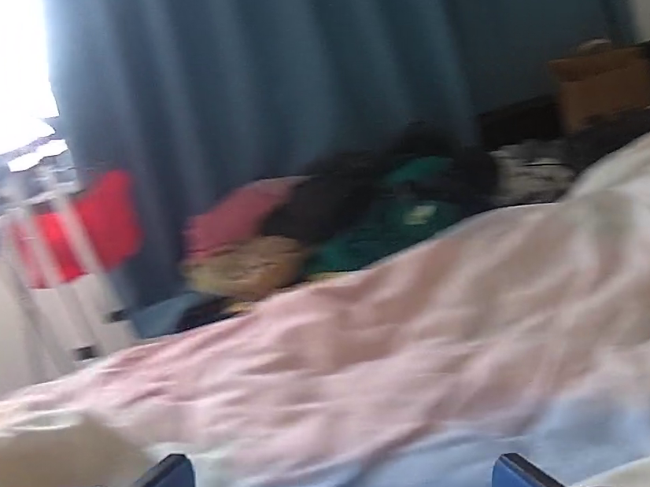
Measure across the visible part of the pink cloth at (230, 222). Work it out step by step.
True size ≈ 35.7 cm
Edges: (186, 251), (299, 178)
Size in pixels = √((299 - 186)² + (251 - 178)²) = 135 px
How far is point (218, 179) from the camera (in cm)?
156.8
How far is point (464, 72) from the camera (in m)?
1.514
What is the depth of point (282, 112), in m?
1.544
